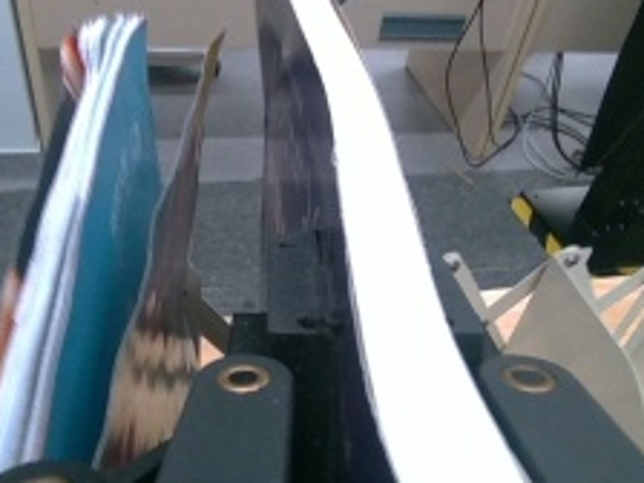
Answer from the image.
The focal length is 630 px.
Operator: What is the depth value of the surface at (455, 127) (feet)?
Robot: 6.2
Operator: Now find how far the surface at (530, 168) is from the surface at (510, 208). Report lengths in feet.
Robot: 0.8
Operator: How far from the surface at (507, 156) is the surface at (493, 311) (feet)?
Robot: 5.4
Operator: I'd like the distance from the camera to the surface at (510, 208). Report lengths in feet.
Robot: 5.6
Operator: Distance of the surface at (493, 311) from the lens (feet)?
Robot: 1.2
